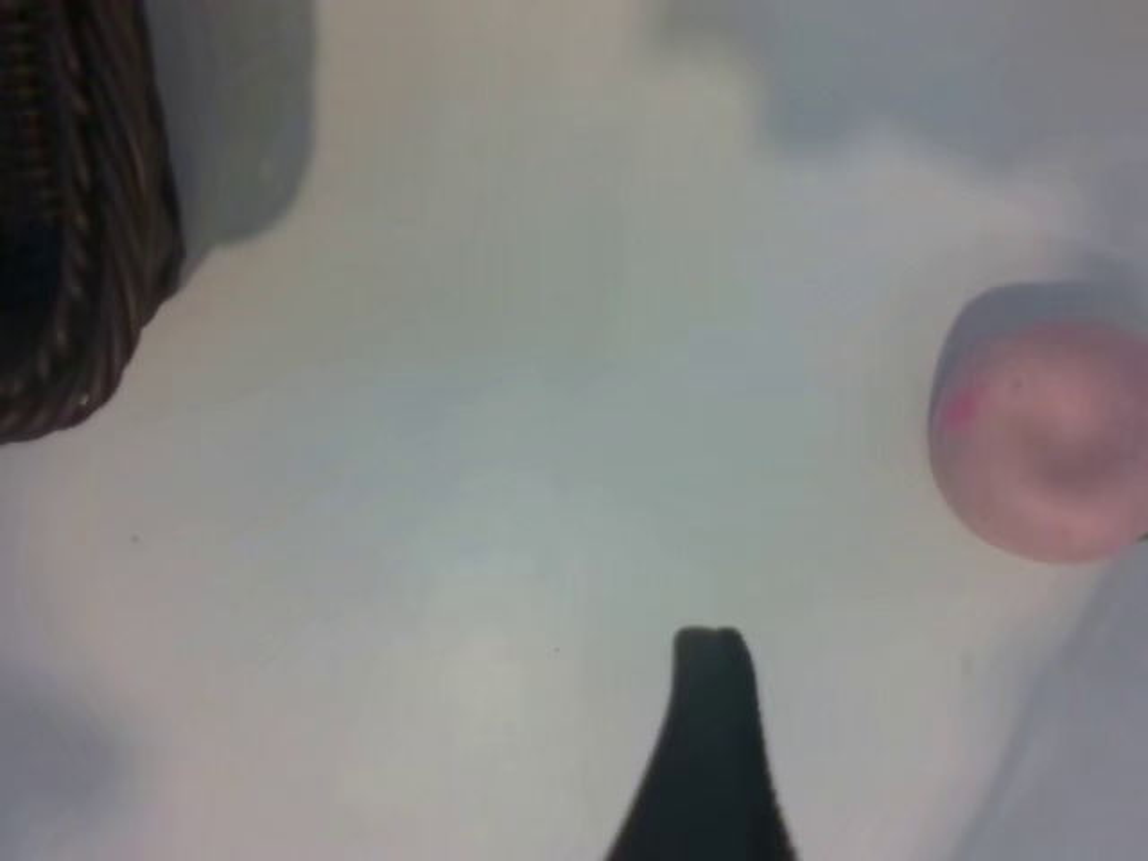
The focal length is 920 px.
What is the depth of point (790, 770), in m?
0.229
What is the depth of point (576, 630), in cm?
23.1
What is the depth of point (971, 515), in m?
0.210
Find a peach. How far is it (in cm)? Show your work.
Position in the image: (1044, 429)
Edges: (1038, 325), (1038, 558)
Size in pixels = 558 - 325 = 233 px
Actual size: about 5.2 cm
Distance = focal length * actual size / size in pixels = 920 * 5.2 / 233 = 20.5 cm
